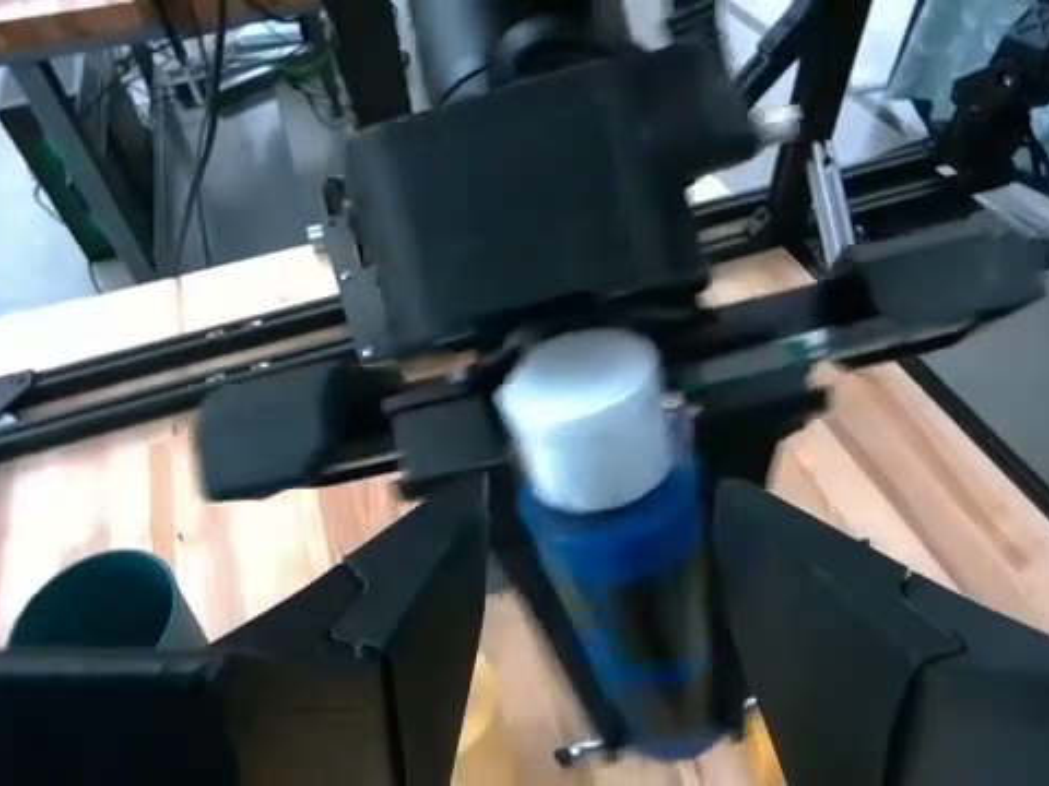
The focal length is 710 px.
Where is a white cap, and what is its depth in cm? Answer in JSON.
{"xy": [578, 400], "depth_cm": 11.3}
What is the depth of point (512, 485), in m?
0.15
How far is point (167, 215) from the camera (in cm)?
197.2
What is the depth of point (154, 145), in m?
2.14
